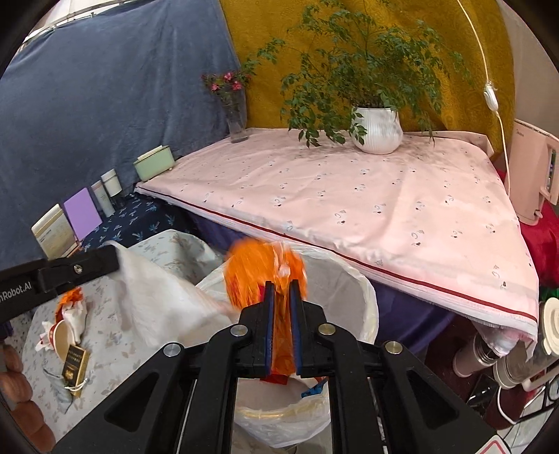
> Give a pixel on a potted plant, and its distance along the optical axis in millimetres. Write "n/a" for anything that's not in the picture.
[377, 129], 485 millimetres
> Locate a pink-covered table with one point. Write "n/a" for anything that's not in the picture.
[349, 199]
> I need to know which is nearer the camera, the crumpled orange bag or the surface at [219, 349]. Write "n/a" for anything that's not in the picture.
The surface at [219, 349] sits closer.
